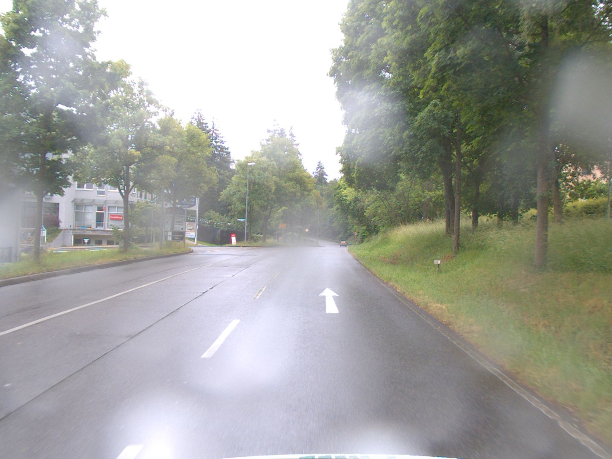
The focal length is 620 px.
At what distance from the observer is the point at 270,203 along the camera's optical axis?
76.7 meters

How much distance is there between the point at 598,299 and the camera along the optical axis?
1093 cm

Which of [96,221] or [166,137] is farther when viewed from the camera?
[96,221]

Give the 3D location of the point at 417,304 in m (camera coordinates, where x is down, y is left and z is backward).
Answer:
(1.55, -2.43, -13.36)

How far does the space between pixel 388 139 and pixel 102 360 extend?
67.4ft

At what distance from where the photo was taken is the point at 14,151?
61.8ft

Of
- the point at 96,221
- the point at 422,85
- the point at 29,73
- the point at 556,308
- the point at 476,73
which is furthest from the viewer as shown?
the point at 96,221

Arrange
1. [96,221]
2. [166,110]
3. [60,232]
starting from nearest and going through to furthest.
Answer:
[166,110]
[60,232]
[96,221]

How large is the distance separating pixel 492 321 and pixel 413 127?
1427cm

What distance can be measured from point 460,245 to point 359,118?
8.85 metres

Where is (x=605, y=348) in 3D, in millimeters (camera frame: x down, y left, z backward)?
(1615, -4268, -8748)

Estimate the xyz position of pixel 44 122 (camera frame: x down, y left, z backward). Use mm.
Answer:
(-3391, 8677, -20627)

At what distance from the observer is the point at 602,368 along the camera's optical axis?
23.9ft

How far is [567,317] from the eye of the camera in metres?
10.5

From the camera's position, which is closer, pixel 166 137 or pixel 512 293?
pixel 512 293

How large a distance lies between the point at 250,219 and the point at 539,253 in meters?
57.5

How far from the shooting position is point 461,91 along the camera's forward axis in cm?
1558

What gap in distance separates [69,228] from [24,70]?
5135 cm

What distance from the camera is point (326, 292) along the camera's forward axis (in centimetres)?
1518

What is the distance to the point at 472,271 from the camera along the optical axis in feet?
61.9

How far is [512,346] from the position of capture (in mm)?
7973

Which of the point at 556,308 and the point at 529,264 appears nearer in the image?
the point at 556,308

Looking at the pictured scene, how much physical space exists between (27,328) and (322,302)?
19.3ft
